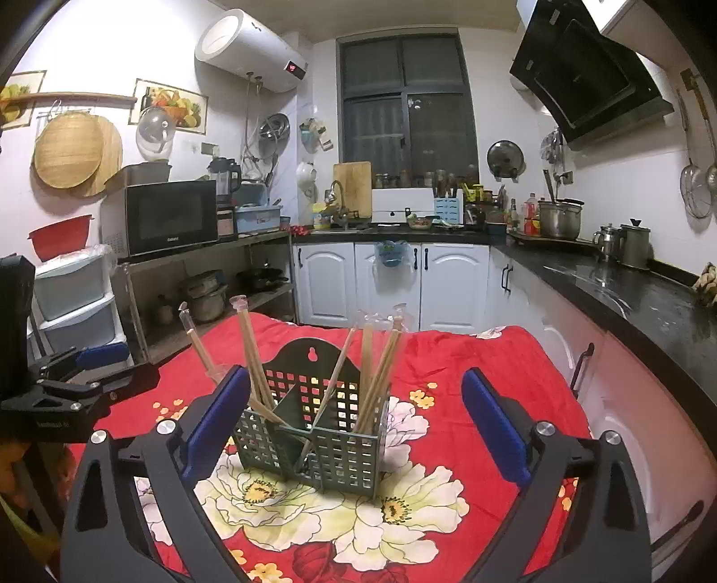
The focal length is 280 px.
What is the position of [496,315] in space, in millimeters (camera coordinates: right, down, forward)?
(711, 101, 1268)

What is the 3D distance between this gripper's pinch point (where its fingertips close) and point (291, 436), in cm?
18.5

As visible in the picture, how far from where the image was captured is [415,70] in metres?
1.77

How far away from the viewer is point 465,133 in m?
1.82

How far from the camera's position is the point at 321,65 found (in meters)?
1.85

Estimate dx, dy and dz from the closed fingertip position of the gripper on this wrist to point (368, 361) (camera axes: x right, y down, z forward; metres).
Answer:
(0.011, 0.030, 0.140)

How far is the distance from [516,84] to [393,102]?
109.4cm

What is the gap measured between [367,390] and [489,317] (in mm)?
1383

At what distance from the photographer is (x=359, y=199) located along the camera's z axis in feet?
6.89

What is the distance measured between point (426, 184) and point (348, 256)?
36.18 inches

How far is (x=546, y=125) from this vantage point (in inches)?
53.64

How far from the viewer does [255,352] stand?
0.997ft

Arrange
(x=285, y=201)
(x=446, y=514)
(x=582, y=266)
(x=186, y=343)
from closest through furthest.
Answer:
(x=446, y=514)
(x=582, y=266)
(x=186, y=343)
(x=285, y=201)

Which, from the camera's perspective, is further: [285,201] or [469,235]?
[285,201]

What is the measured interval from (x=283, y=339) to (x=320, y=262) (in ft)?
3.89

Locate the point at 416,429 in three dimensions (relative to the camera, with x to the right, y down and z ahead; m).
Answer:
(0.082, 0.183, 0.338)

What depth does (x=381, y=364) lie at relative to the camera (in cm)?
24.4

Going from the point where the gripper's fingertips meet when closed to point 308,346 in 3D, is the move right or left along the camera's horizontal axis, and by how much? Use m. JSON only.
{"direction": "left", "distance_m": 0.052}

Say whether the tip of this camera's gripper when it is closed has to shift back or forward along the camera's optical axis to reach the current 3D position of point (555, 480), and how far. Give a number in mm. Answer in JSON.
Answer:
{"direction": "back", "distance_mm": 86}

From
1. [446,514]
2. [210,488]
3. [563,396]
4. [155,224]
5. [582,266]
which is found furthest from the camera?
[155,224]

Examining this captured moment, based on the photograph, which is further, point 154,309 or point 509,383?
point 154,309

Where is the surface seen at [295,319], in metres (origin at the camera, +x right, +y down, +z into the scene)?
(-0.427, 0.170, 1.897)

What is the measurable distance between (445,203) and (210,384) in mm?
1949

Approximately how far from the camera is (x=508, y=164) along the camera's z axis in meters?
1.66

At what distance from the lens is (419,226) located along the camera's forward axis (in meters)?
1.85

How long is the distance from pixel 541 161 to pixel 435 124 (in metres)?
0.91

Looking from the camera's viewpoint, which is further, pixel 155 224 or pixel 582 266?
pixel 155 224
